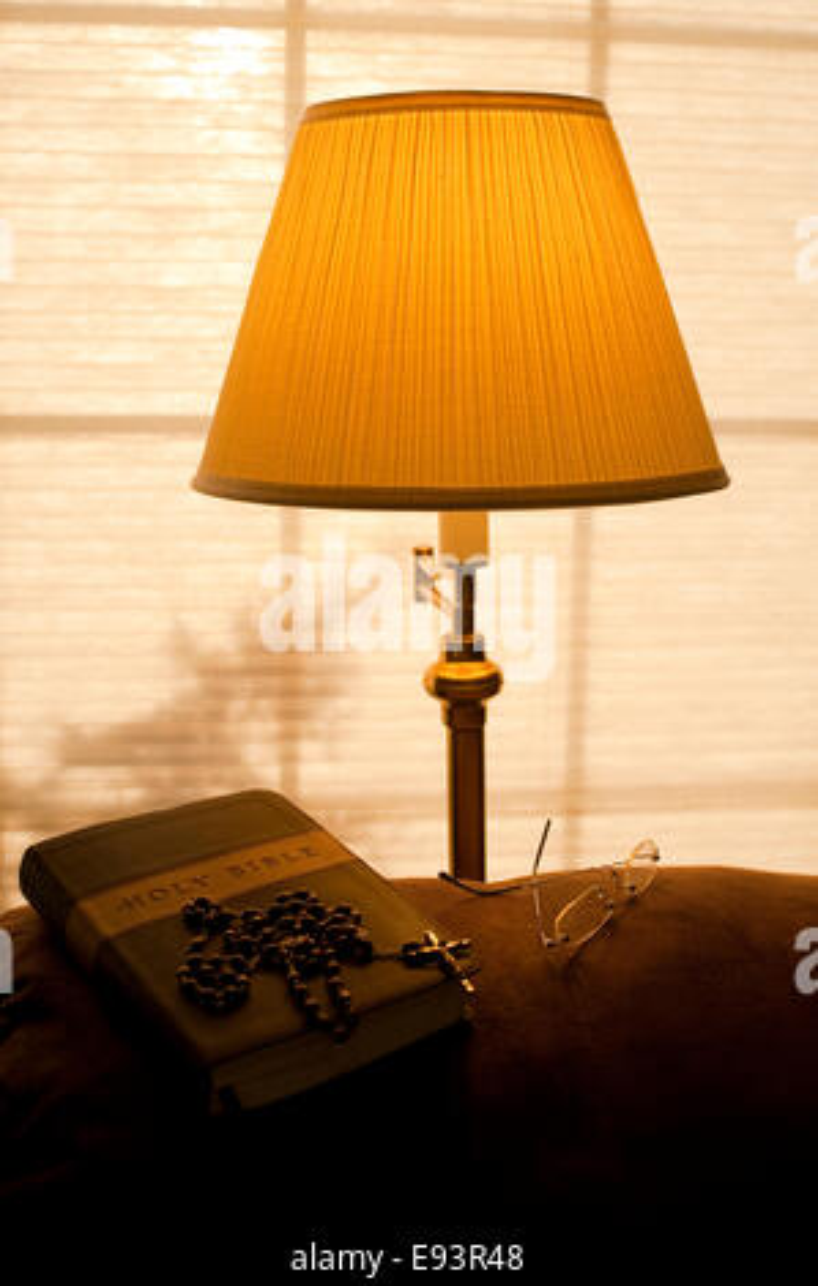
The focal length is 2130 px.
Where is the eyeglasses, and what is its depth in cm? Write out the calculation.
Location: (595, 896)
Edge pixels: (537, 931), (657, 855)
Apparent size = sqrt((657 - 537)**2 + (931 - 855)**2) = 142 px
Physical size ~ 8.3 cm
Distance from the camera = focal length * physical size / apparent size = 2130 * 8.3 / 142 = 124.5 cm
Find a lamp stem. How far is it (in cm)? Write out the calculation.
Location: (466, 726)
Edge pixels: (463, 562), (469, 879)
Apparent size = sqrt((469 - 463)**2 + (879 - 562)**2) = 317 px
Physical size ~ 20.7 cm
Distance from the camera = focal length * physical size / apparent size = 2130 * 20.7 / 317 = 139.1 cm
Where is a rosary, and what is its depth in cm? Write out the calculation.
Location: (294, 956)
Edge pixels: (187, 953), (466, 953)
Apparent size = 466 - 187 = 279 px
Physical size ~ 14.6 cm
Distance from the camera = focal length * physical size / apparent size = 2130 * 14.6 / 279 = 111.5 cm
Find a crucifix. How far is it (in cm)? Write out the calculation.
Location: (439, 956)
Edge pixels: (403, 945), (471, 983)
Apparent size = sqrt((471 - 403)**2 + (983 - 945)**2) = 78 px
Physical size ~ 4.1 cm
Distance from the camera = focal length * physical size / apparent size = 2130 * 4.1 / 78 = 112.0 cm
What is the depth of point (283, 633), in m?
1.859
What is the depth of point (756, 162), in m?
1.824
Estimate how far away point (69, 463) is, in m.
1.803
